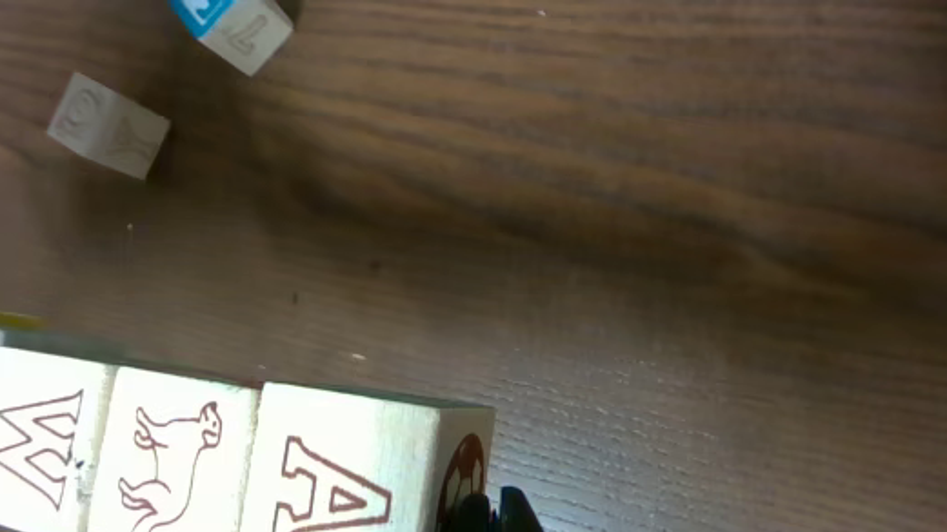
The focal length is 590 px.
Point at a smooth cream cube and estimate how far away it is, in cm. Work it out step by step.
Pixel: (368, 462)
Edge pixels: (248, 486), (446, 517)
Size in pixels = √((446 − 248)² + (517 − 486)²) = 200 px
Real size ≈ 2.9 cm
Distance = focal length × real size / size in pixels = 590 × 2.9 / 200 = 8.6 cm
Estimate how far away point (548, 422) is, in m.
0.197
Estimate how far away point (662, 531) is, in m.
0.182
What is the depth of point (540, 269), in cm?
20.3
